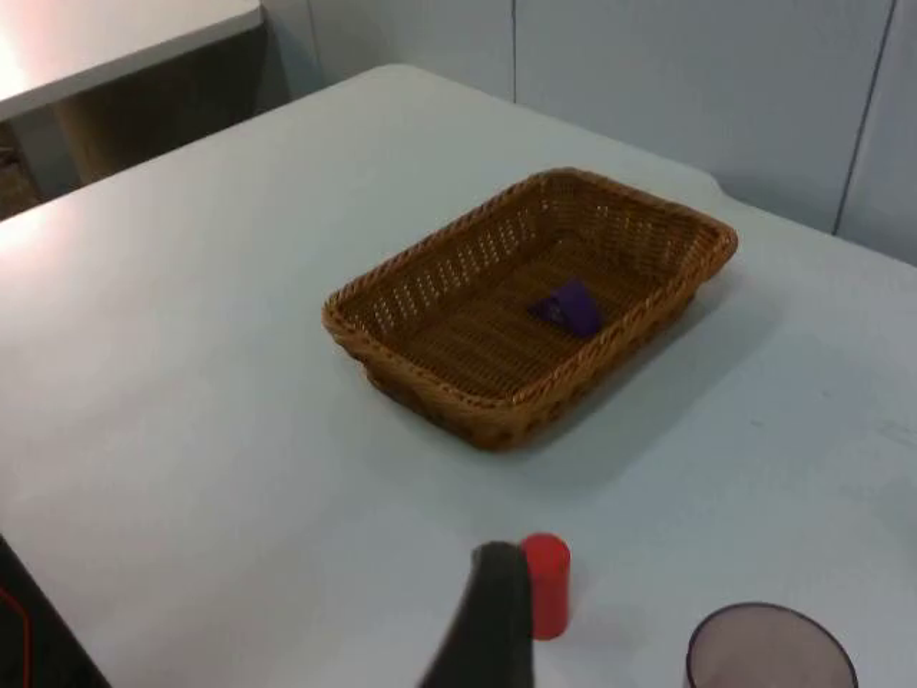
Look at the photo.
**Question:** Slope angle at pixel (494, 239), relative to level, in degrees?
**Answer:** 76°

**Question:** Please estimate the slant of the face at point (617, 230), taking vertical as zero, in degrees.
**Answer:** 15°

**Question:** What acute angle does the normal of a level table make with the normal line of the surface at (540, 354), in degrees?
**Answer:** 0°

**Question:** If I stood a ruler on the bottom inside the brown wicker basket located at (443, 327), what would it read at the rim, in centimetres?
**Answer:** 5.8 cm

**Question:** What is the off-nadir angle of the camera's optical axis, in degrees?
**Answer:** 51°

